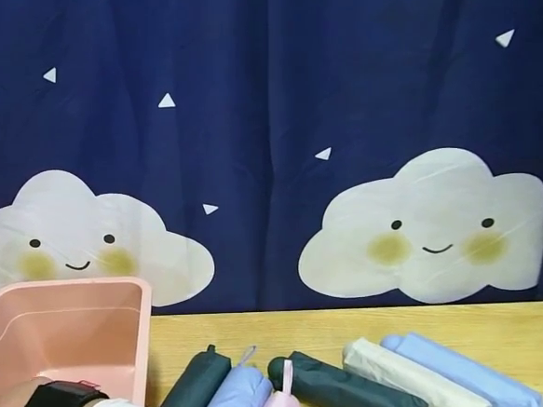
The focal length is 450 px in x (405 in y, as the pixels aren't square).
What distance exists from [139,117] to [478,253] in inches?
23.55

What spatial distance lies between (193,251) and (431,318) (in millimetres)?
397

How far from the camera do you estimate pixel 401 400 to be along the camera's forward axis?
1.907 feet

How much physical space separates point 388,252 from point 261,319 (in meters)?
0.241

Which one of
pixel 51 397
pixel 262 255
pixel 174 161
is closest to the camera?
pixel 51 397

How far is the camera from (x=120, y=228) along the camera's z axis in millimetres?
692

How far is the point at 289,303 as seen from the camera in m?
0.808

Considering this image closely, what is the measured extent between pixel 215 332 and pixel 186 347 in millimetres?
59

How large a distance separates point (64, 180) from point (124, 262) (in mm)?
183

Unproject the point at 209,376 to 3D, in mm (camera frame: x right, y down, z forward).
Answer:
(-83, 261, 601)

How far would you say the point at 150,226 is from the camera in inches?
27.20

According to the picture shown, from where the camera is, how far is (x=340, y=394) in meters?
0.593

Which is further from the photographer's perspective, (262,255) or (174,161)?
(262,255)

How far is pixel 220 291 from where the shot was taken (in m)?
0.783

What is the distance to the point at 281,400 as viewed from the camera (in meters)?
0.574

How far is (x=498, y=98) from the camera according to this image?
70.6cm

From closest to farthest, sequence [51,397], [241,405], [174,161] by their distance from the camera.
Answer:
1. [51,397]
2. [241,405]
3. [174,161]

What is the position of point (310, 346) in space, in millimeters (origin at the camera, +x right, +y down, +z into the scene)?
(54, 243, 715)

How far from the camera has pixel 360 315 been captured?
81.0cm

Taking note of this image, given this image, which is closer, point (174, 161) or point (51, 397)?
point (51, 397)

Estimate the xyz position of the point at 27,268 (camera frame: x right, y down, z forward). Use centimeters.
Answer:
(-41.1, 12.5, 69.0)

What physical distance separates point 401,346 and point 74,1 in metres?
0.685
